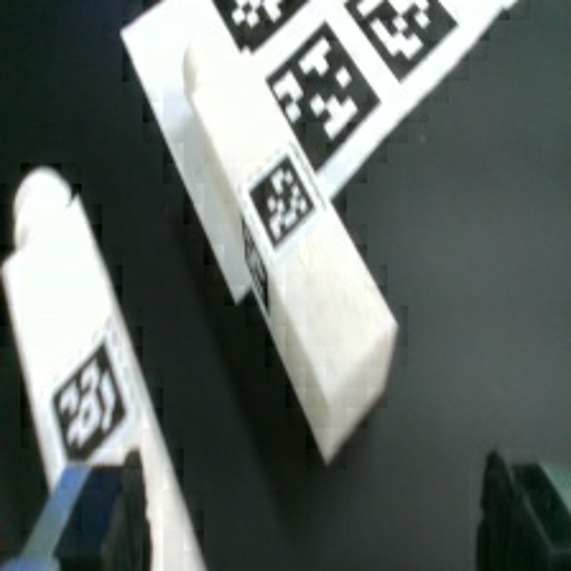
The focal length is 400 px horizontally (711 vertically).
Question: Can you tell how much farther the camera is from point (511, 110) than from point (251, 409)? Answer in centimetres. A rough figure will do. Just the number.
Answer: 5

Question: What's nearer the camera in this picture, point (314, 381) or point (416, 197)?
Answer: point (314, 381)

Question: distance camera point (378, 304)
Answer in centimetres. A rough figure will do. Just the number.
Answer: 15

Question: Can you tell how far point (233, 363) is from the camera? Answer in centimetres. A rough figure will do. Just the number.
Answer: 17

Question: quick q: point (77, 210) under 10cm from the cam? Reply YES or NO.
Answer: NO.

